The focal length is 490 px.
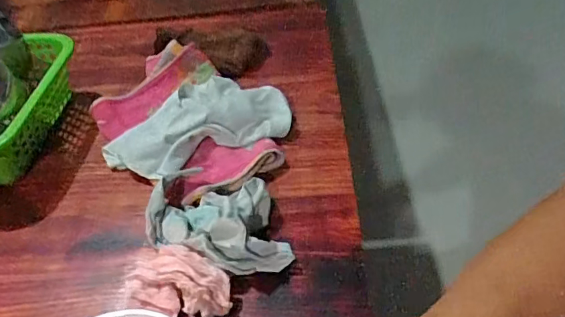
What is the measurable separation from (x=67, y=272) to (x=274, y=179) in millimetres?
223

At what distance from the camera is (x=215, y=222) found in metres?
0.434

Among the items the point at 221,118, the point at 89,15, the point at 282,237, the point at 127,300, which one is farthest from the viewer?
the point at 89,15

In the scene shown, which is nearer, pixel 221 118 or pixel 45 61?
pixel 221 118

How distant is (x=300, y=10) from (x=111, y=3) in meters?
0.357

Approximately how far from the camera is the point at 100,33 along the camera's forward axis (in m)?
0.787

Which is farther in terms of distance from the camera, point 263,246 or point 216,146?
point 216,146

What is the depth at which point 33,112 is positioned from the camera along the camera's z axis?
54.2 centimetres

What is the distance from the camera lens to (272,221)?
19.16 inches

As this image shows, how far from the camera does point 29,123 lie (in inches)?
21.24

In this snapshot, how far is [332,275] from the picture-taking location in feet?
1.482

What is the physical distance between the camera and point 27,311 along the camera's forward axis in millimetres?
447

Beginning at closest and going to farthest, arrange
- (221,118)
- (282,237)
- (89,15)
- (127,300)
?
(127,300)
(282,237)
(221,118)
(89,15)

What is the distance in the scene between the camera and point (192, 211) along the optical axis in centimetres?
47.2

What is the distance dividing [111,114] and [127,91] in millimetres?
60

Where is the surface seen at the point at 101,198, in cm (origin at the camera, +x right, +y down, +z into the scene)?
(-19.6, 4.4, 53.1)

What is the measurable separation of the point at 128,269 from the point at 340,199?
0.719 feet

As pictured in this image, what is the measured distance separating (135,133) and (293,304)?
0.272 meters

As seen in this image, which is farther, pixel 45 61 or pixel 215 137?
pixel 45 61

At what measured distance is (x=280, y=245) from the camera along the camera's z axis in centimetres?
44.7

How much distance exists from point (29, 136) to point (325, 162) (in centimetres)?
32.5

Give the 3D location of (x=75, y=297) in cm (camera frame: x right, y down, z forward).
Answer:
(-19.0, 12.8, 45.2)

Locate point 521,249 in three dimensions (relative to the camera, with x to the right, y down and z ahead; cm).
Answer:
(14.7, 5.6, 30.3)
